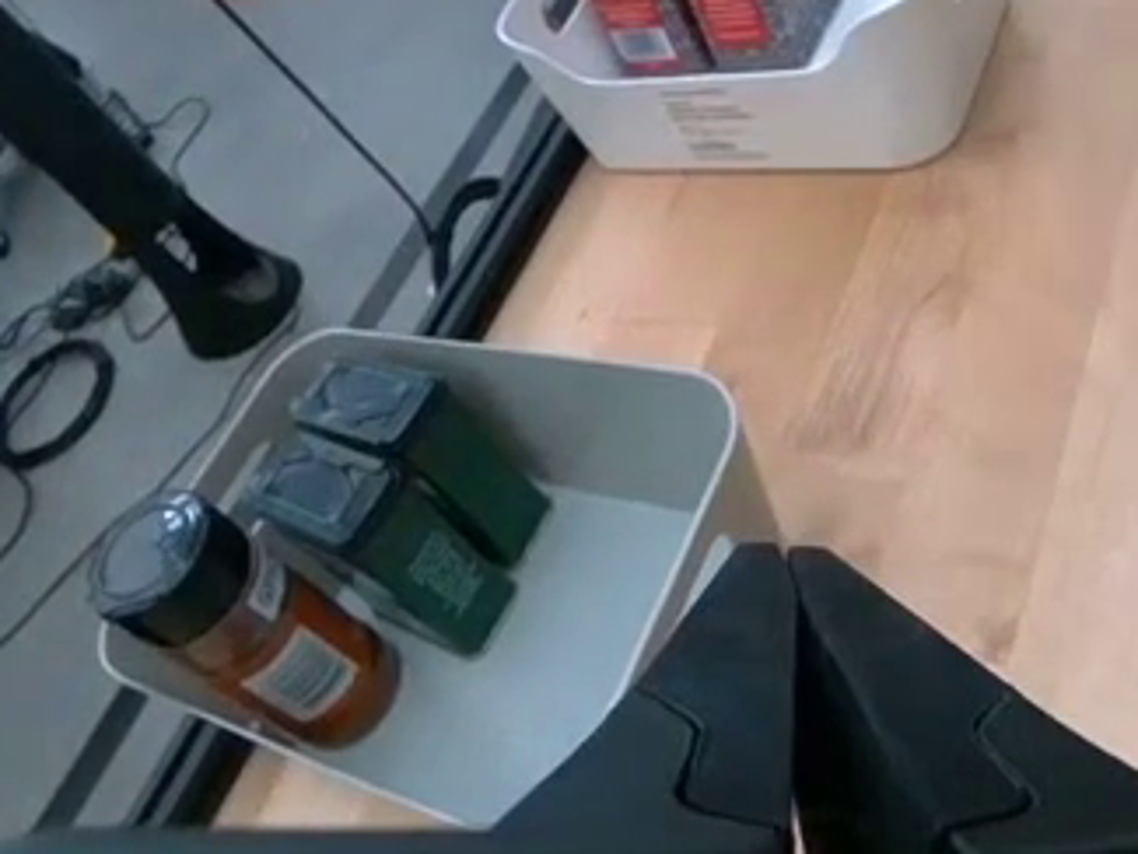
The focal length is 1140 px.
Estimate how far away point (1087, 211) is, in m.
0.412
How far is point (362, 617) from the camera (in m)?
0.412
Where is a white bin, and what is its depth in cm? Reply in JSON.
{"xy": [859, 110], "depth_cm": 43.8}
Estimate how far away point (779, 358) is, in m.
0.428
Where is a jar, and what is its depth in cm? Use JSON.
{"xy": [190, 586], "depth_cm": 32.6}
